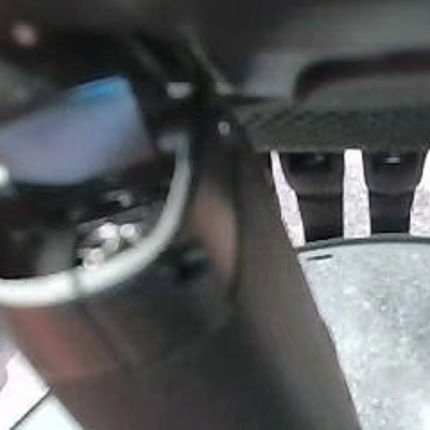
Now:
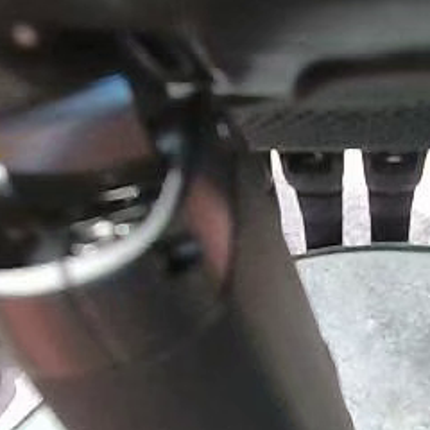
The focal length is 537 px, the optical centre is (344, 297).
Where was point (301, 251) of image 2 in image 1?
[302, 243]
